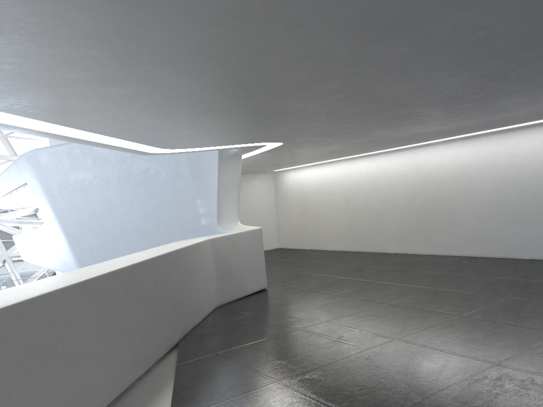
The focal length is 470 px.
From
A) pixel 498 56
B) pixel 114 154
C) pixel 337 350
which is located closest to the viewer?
pixel 498 56

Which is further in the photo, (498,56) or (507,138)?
(507,138)

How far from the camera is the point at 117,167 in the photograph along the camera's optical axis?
18.8 m

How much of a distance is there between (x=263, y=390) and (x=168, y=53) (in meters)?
4.26

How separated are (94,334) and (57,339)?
0.76 m

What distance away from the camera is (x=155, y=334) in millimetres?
7717

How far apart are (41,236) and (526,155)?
24.6 m

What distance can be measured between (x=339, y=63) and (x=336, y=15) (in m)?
1.45

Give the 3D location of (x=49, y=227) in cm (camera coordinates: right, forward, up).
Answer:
(-1169, 2472, -124)

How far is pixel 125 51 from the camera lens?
404 centimetres

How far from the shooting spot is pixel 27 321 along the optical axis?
475 cm

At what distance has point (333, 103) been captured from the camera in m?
7.67

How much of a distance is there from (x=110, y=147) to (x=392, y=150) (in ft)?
37.0

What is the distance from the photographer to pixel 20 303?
185 inches

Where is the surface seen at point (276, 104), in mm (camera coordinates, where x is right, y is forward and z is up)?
(76, 7110, 1495)

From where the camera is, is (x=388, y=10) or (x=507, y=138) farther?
(x=507, y=138)

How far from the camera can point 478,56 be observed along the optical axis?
18.9 ft

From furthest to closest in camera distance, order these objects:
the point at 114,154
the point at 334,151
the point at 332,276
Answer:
the point at 114,154
the point at 334,151
the point at 332,276

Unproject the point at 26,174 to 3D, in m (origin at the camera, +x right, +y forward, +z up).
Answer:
(-12.08, 23.17, 1.42)

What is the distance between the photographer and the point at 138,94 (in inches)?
214

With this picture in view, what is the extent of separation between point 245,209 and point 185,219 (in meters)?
5.81

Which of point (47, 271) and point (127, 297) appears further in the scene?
point (47, 271)

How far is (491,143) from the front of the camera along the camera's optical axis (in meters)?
14.5
